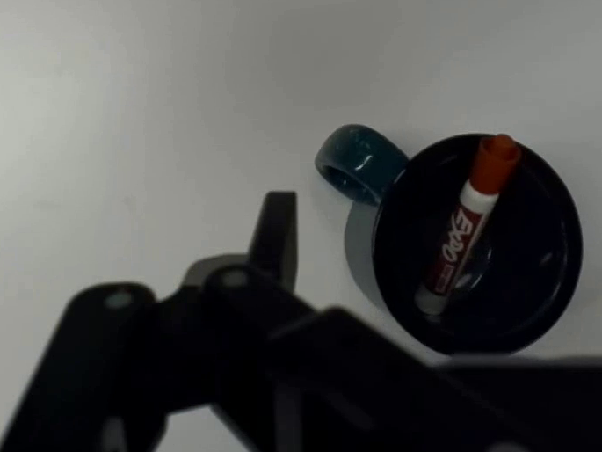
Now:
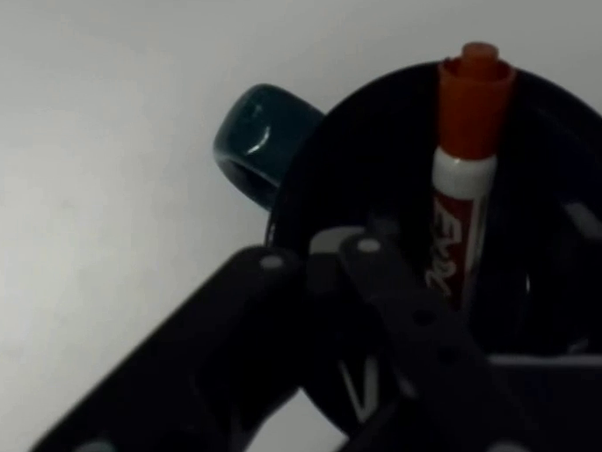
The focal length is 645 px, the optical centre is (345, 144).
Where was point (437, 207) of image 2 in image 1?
[460, 214]
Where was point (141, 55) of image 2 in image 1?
[249, 65]
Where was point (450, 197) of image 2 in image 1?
[470, 210]
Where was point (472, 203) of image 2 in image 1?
[481, 216]
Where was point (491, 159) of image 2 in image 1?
[496, 195]
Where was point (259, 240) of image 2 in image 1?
[323, 204]
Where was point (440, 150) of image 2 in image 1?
[468, 184]
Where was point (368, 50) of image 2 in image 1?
[405, 79]
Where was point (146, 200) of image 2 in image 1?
[249, 170]
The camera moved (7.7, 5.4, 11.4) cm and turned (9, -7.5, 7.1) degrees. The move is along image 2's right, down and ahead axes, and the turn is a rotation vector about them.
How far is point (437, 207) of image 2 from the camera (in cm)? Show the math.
Match in image 1: (460, 214)
Lens distortion: small
With the camera's turn undone = (460, 214) rotated by (-9, 7.5, -7.1) degrees = (569, 302)
Parallax in x = 569 - 437 = 132 px
Pixels from centre = 569 - 345 = 224 px
Depth = (focal length × move right - pixels from centre × move ahead) / parallax = (645 × 7.7 - 224 × 11.4) / 132 = (4966.5 - 2553.6) / 132 = 2412.9 / 132 = 18.3 cm
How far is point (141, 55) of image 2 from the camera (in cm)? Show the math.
Match in image 1: (249, 65)
Lens distortion: small
With the camera's turn undone = (249, 65) rotated by (-9, 7.5, -7.1) degrees = (332, 174)
Parallax in x = 332 - 141 = 191 px
Pixels from centre = 332 - 345 = -13 px
Depth = (focal length × move right - pixels from centre × move ahead) / parallax = (645 × 7.7 - (-13) × 11.4) / 191 = (4966.5 - (-148.2)) / 191 = 5114.7 / 191 = 26.8 cm
